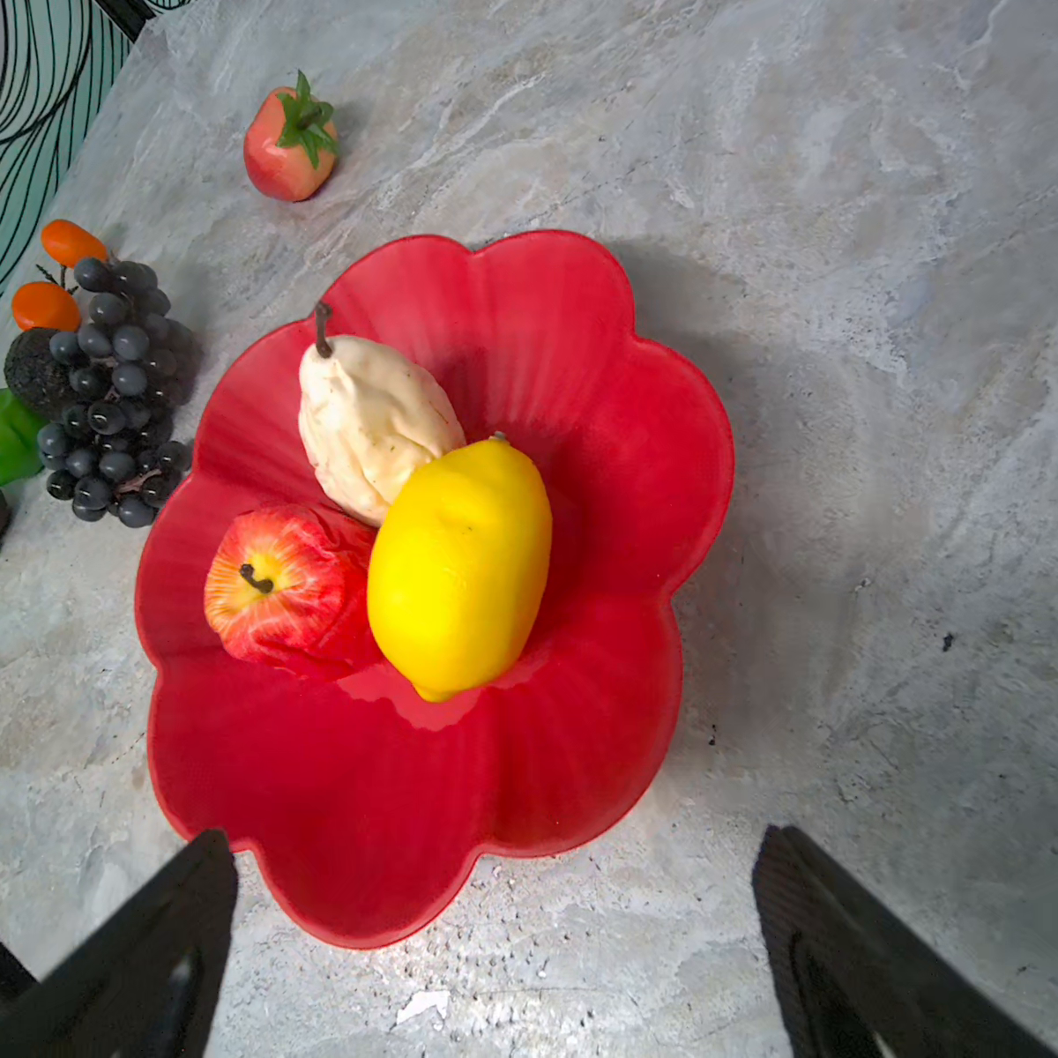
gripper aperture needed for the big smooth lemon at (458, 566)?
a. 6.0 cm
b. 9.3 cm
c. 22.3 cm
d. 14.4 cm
a
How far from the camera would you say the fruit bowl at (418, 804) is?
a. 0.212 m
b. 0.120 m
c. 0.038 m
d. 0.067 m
a
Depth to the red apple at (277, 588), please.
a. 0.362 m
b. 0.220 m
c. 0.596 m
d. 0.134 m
b
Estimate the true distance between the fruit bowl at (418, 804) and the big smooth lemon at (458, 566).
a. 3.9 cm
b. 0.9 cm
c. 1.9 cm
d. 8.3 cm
d
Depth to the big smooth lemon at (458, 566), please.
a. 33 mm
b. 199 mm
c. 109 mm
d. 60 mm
b
